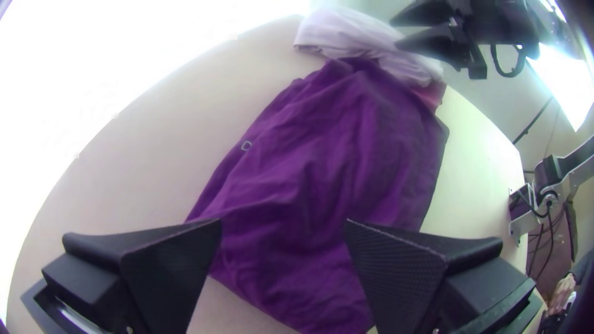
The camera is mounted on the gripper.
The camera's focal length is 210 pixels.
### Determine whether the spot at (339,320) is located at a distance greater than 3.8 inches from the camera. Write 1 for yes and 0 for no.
1

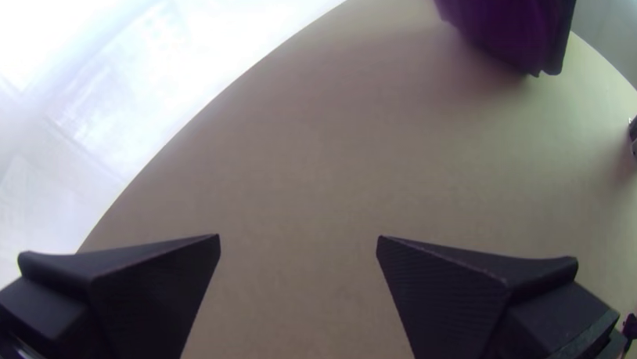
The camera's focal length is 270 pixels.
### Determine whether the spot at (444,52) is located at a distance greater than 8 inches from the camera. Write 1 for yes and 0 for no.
1

